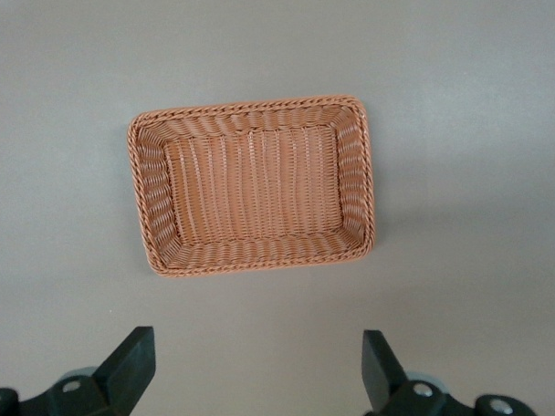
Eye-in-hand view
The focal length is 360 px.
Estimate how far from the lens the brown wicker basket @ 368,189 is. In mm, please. approximately 527 mm
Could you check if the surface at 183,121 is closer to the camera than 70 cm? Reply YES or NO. YES
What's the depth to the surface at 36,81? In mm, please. approximately 557 mm
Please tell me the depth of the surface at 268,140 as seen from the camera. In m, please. approximately 0.572 m
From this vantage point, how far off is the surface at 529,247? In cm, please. approximately 60.9 cm
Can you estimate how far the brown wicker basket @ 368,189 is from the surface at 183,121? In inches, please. approximately 11.6 in
